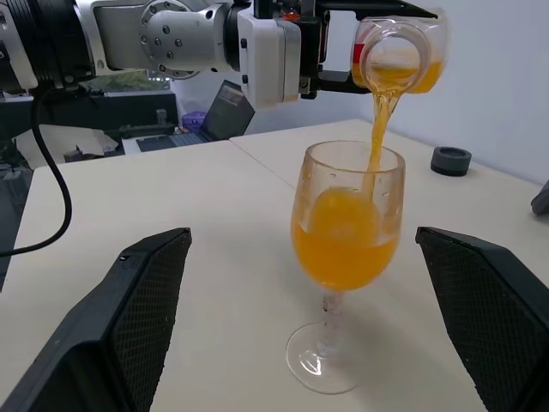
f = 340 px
the spot at pixel column 449, row 157 camera distance: 22.6 inches
the spot at pixel column 291, row 23 camera distance: 7.7 inches
the spot at pixel column 346, row 358 camera distance: 10.6 inches
the spot at pixel column 88, row 313 camera distance: 2.4 inches
the spot at pixel column 452, row 240 camera distance: 3.4 inches
the spot at pixel column 171, row 322 camera distance: 3.3 inches
camera range to the spot at pixel column 273, row 51: 7.5 inches
real distance the spot at pixel column 171, row 322 to the spot at pixel column 346, row 358: 8.8 inches
